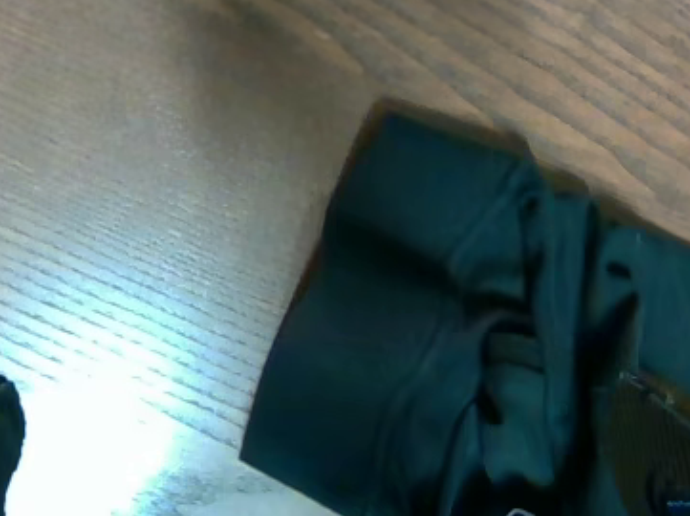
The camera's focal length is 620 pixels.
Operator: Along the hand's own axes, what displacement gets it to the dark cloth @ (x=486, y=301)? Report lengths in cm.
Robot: Move the gripper 7.8cm to the right, 9.7cm down and 15.8cm forward.
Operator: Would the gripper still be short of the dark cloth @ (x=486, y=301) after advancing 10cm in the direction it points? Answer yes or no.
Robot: yes
